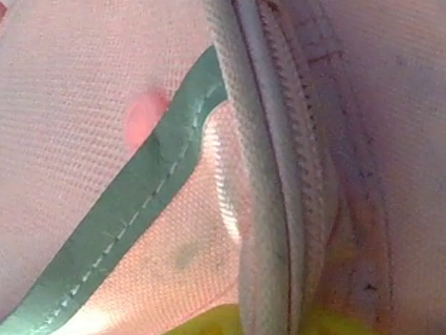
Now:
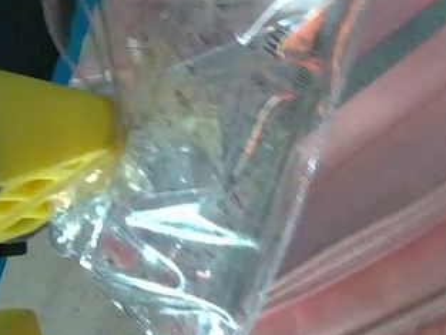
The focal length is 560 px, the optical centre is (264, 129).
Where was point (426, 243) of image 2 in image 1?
out of view
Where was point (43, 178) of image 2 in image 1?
out of view
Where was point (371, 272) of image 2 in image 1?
out of view
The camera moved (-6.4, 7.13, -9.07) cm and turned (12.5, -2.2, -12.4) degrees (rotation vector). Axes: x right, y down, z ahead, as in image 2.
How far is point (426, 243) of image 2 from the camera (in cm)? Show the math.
In image 1: out of view, so can't triangulate
Depth ≈ 19.0 cm
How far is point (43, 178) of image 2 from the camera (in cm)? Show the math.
In image 1: out of view, so can't triangulate
Depth ≈ 15.4 cm
